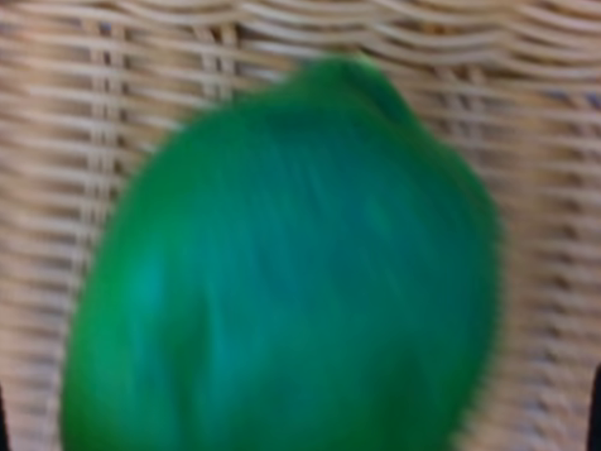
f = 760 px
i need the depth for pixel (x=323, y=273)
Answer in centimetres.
10.7
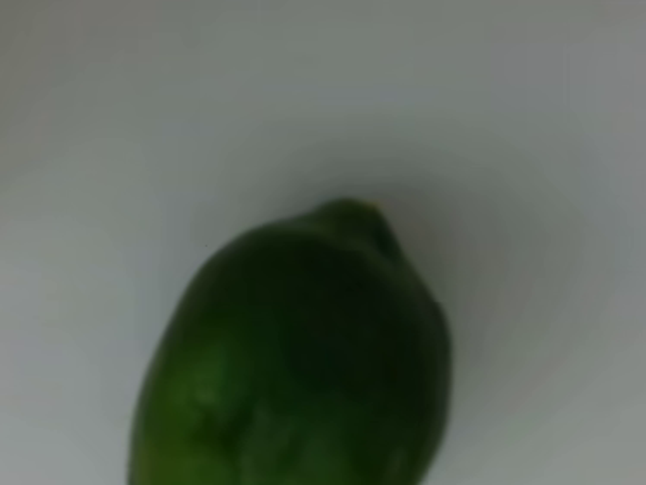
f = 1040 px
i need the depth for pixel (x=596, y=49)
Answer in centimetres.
24.8
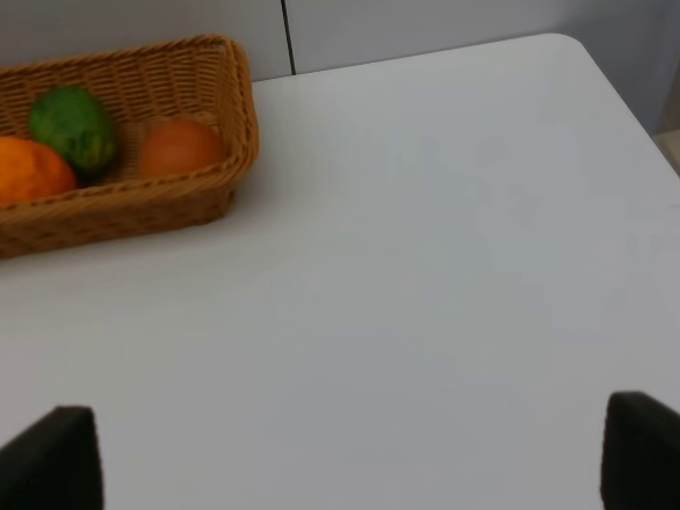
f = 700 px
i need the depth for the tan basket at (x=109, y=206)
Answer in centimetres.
47.8
